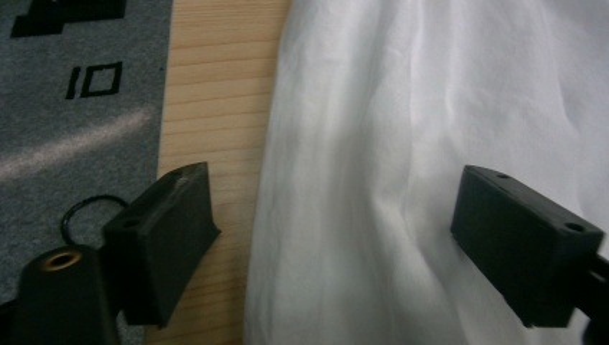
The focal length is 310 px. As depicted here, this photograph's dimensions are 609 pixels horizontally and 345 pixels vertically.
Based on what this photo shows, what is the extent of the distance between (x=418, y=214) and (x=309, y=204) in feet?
0.13

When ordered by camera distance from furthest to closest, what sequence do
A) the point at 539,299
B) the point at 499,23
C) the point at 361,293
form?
the point at 499,23, the point at 361,293, the point at 539,299

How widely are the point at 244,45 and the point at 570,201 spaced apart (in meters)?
0.14

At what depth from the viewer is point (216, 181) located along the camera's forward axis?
11.7 centimetres

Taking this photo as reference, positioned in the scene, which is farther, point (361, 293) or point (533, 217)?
point (361, 293)

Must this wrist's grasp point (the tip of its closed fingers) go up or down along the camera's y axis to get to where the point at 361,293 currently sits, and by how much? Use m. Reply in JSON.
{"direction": "down", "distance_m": 0.031}

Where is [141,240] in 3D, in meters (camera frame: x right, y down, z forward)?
(-0.032, 0.013, 0.061)

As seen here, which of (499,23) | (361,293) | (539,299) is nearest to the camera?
(539,299)

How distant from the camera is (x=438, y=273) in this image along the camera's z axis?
4.07 inches

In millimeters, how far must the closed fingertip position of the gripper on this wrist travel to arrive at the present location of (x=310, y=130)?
25

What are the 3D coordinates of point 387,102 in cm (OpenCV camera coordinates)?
(3.1, -2.6, 11.6)

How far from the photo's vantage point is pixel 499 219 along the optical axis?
0.249 feet

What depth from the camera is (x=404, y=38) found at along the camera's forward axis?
132 millimetres

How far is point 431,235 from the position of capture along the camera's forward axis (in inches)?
4.21

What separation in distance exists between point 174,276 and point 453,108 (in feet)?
0.38

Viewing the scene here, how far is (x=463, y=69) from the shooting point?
5.18 inches

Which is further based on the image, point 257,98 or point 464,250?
point 257,98

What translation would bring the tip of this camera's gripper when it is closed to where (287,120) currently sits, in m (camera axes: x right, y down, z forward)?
(-0.016, -0.027, 0.004)

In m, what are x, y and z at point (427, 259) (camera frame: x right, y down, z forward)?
(0.040, 0.028, 0.102)

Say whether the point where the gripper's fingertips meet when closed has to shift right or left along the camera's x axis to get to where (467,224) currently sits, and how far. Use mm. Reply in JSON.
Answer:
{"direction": "right", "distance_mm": 36}

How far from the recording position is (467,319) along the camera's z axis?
0.326ft

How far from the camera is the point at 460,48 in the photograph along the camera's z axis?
0.14m

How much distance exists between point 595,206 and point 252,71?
0.14 meters

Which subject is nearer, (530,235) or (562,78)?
(530,235)

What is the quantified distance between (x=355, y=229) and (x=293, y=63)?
0.07 m

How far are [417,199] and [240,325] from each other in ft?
0.24

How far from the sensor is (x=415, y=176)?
11.5 centimetres
